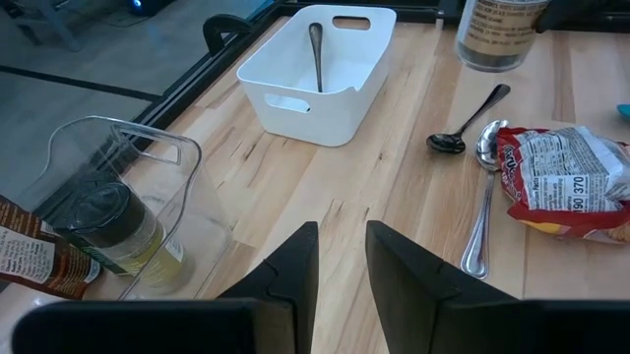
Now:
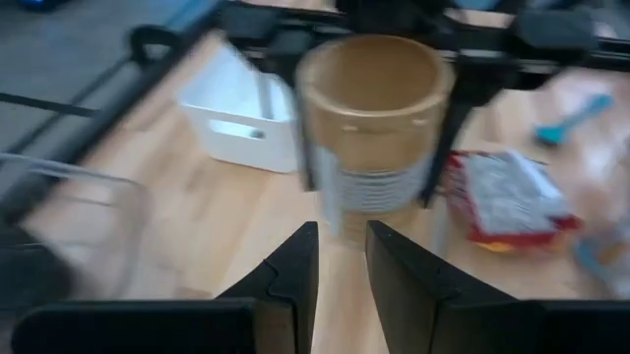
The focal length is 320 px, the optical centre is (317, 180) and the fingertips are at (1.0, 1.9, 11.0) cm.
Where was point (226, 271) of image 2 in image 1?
[270, 232]
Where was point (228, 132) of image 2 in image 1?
[282, 106]
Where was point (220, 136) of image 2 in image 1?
[273, 109]
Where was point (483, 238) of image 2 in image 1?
[532, 217]
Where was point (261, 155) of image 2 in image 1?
[310, 129]
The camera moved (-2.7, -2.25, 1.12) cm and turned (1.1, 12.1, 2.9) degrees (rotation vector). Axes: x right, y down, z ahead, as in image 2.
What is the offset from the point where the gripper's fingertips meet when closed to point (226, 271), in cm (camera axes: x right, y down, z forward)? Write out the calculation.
In image 1: (270, 232)
Lens distortion: small
Corrected for the turn = (270, 232) rotated by (-1.1, -12.1, -2.9) degrees = (200, 246)
Parallax in x = 200 − 226 = -26 px
Pixels from centre = 200 − 317 = -117 px
Depth = (focal length × move right − pixels from centre × move ahead) ÷ parallax = (320 × (-2.7) − (-117) × 1.12) ÷ (-26) = (-864 − (-131.04)) ÷ (-26) = -732.96 ÷ (-26) = 28.2 cm
Right of the camera = (x − centre x) × depth ÷ focal length = (226 − 317) × 28.2 ÷ 320 = -8.0 cm
Down from the camera = (y − centre y) × depth ÷ focal length = (271 − 180) × 28.2 ÷ 320 = 8.0 cm
From the fingertips = (right, down, depth) − fingertips = (-8.0, 8.0, 28.2) − (1.0, 1.9, 11.0) = (-9.0, 6.1, 17.2) cm
Would closing now pinch that exact spot? no
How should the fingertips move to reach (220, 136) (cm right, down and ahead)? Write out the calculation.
In image 1: (273, 109)
Lens distortion: small
Corrected for the turn = (273, 109) rotated by (-1.1, -12.1, -2.9) degrees = (198, 116)
Parallax in x = 198 − 220 = -22 px
Pixels from centre = 198 − 317 = -119 px
Depth = (focal length × move right − pixels from centre × move ahead) ÷ parallax = (320 × (-2.7) − (-119) × 1.12) ÷ (-22) = (-864 − (-133.28)) ÷ (-22) = -730.72 ÷ (-22) = 33.2 cm
Right of the camera = (x − centre x) × depth ÷ focal length = (220 − 317) × 33.2 ÷ 320 = -10.1 cm
Down from the camera = (y − centre y) × depth ÷ focal length = (136 − 180) × 33.2 ÷ 320 = -4.6 cm
From the fingertips = (right, down, depth) − fingertips = (-10.1, -4.6, 33.2) − (1.0, 1.9, 11.0) = (-11.1, -6.5, 22.2) cm
Would closing now pinch that exact spot? no
